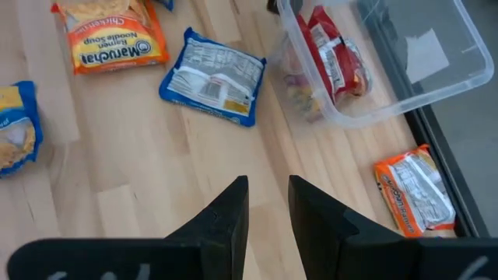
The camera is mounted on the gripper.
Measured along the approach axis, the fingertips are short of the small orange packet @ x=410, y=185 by 0.250 meters.
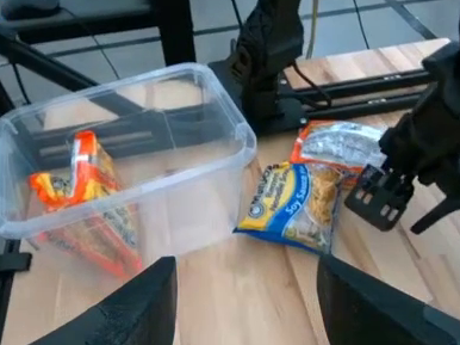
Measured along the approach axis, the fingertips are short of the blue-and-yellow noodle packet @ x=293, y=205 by 0.320 meters.
